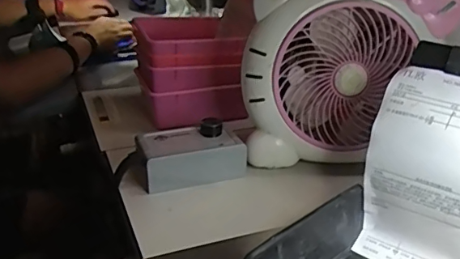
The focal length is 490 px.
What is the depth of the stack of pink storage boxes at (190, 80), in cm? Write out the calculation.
Edges: (134, 72), (240, 72)
Real size ≈ 17.4 cm
Apparent size = 240 − 134 = 106 px
Distance = focal length × real size ÷ apparent size = 490 × 17.4 ÷ 106 = 80.4 cm
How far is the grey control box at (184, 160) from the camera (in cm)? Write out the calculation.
Edges: (141, 164), (245, 144)
Real size ≈ 13.9 cm
Apparent size = √((245 − 141)² + (164 − 144)²) = 106 px
Distance = focal length × real size ÷ apparent size = 490 × 13.9 ÷ 106 = 64.3 cm
